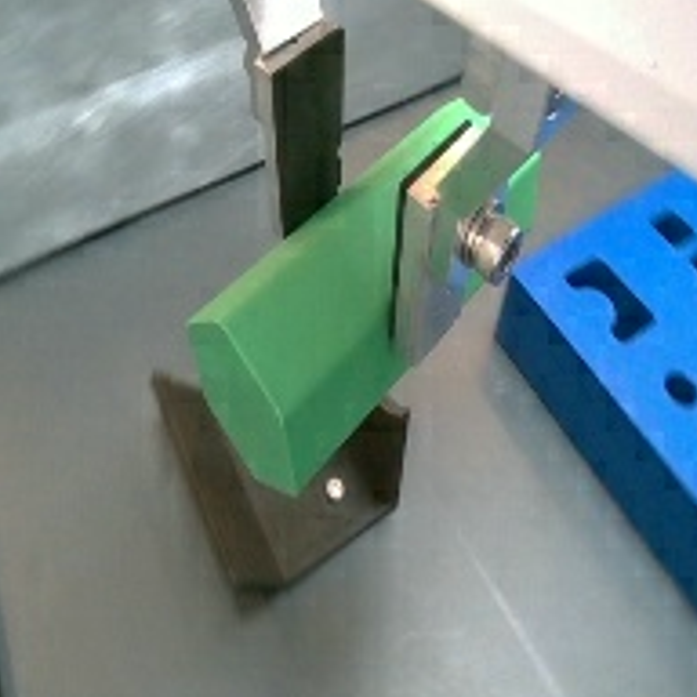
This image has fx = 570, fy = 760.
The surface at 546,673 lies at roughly 30 centimetres from the camera.
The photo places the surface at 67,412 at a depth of 37 centimetres.
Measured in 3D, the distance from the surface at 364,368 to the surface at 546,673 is 23 centimetres.
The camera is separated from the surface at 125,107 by 46 centimetres.
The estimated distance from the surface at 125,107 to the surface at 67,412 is 20 centimetres.
